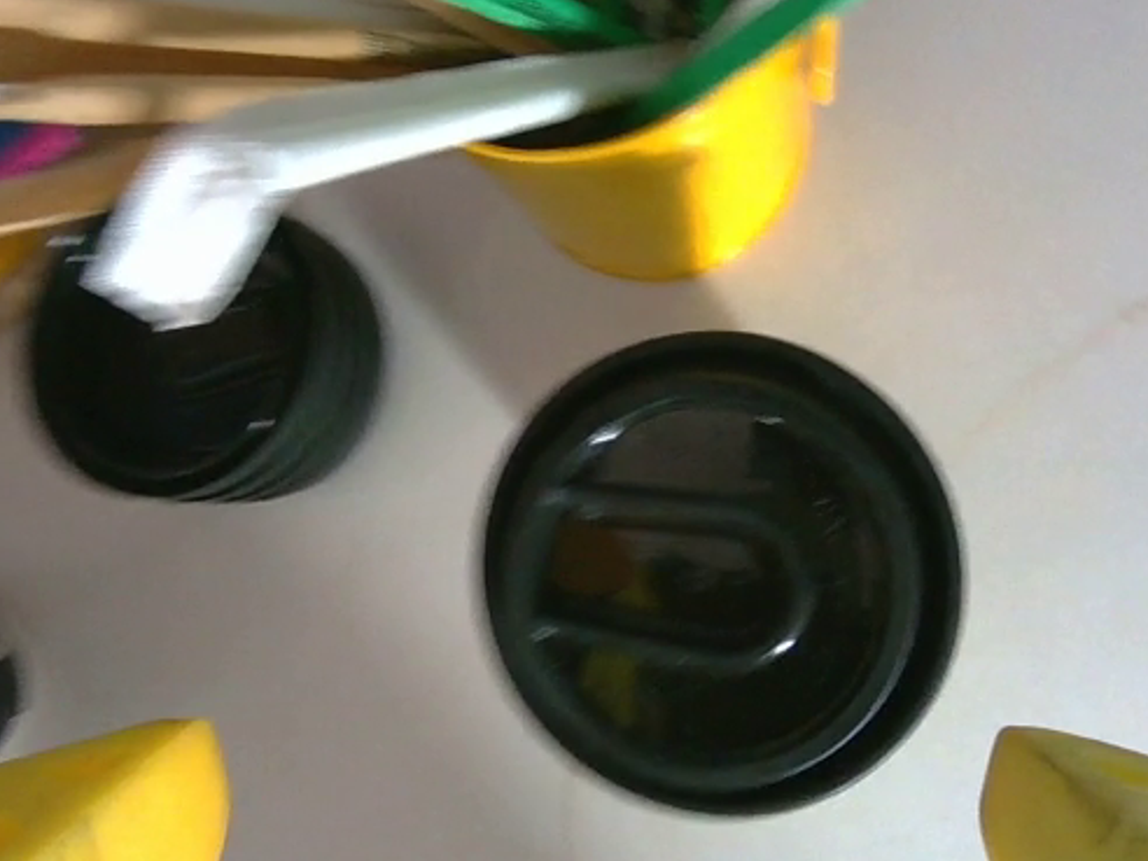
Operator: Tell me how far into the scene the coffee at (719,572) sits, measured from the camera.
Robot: approximately 6.4 in
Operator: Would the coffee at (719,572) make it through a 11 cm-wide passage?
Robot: yes
